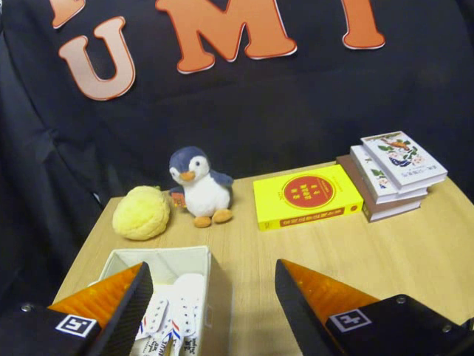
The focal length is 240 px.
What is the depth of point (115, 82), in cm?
74.8
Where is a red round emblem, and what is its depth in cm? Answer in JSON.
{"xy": [308, 196], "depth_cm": 56.9}
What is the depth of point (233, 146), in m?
0.834
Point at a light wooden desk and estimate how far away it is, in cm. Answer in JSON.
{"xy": [394, 254], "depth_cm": 37.1}
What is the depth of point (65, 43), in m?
0.667
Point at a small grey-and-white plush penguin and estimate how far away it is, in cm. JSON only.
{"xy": [202, 187], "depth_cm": 59.5}
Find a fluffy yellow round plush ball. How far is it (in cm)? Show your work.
Pixel: (140, 213)
Edge pixels: (116, 207), (169, 219)
Apparent span = √((169 − 116)² + (219 − 207)²) = 54 px
True span ≈ 14.2 cm
Depth = focal length × true span / apparent span = 240 × 14.2 / 54 = 63.1 cm
